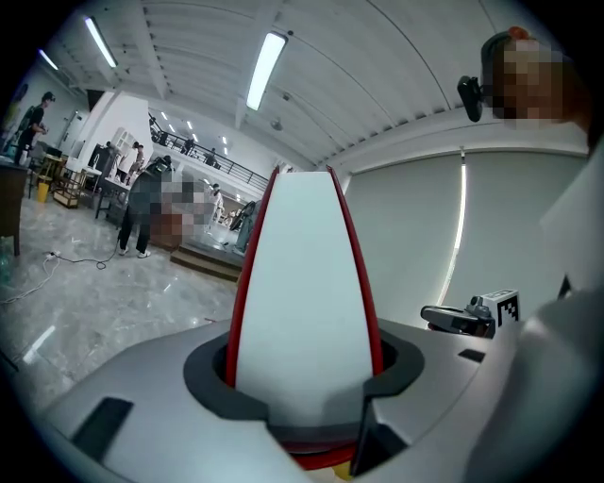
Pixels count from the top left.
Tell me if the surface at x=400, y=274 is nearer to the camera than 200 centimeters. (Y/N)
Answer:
Y
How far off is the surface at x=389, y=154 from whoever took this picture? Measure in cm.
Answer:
155.9 centimeters
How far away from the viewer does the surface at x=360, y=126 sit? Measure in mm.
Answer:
1612 millimeters
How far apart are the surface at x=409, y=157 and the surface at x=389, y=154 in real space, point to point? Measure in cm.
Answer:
28.2 centimeters
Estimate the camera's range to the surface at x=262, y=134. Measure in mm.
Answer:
2466 millimeters
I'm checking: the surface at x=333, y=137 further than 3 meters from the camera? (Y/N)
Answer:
N
